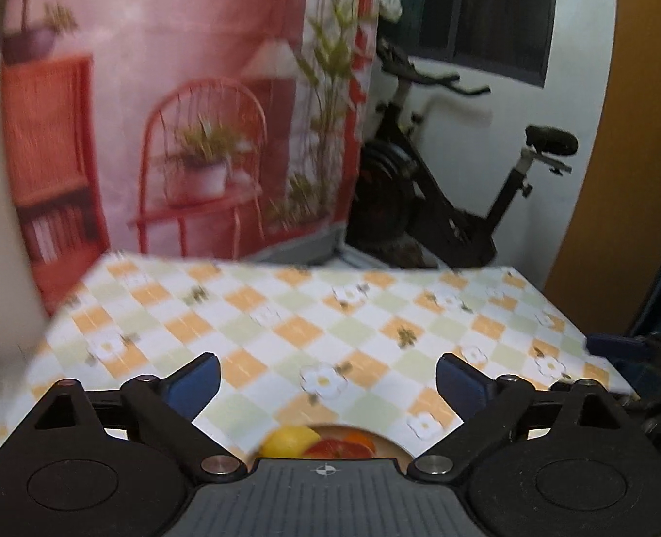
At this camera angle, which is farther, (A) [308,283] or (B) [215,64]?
(B) [215,64]

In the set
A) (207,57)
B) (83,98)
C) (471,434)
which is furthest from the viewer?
(207,57)

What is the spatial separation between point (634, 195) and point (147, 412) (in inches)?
41.60

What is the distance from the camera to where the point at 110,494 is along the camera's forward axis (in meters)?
0.044

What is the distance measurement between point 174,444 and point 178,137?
0.920m

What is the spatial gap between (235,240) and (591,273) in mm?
1089

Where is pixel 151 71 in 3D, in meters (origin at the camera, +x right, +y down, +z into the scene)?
(-0.415, -0.461, 0.680)

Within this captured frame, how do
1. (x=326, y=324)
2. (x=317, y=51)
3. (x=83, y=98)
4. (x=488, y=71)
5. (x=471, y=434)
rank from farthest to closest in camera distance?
(x=488, y=71) → (x=317, y=51) → (x=83, y=98) → (x=326, y=324) → (x=471, y=434)

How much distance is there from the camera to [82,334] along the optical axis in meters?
0.427

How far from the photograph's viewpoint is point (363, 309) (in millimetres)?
578

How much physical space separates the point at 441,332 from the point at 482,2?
1.635 m

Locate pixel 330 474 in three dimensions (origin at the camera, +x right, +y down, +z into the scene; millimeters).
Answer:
(0, 37, 58)

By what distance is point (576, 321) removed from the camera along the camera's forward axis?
888mm

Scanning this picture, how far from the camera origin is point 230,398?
393 millimetres

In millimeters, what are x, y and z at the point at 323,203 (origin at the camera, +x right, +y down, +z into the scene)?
(-28, -255, 1410)

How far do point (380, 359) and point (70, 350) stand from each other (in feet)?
1.432

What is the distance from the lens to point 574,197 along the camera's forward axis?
1.259 m

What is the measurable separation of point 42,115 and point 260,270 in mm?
579

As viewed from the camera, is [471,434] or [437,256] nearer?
[471,434]

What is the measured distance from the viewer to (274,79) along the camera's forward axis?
0.972 meters

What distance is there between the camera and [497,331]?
55.9 centimetres

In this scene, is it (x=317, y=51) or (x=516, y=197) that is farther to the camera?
(x=516, y=197)

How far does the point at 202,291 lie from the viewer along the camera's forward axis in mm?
566
